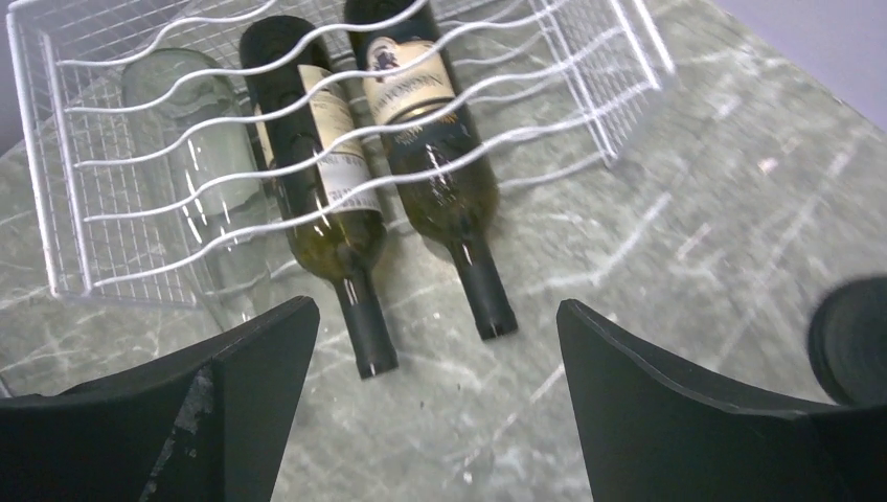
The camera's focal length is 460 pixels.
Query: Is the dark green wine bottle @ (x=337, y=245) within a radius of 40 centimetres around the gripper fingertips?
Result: yes
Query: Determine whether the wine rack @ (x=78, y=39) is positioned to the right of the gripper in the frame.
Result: no
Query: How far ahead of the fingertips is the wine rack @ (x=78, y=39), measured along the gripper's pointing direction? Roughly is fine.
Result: 24 centimetres
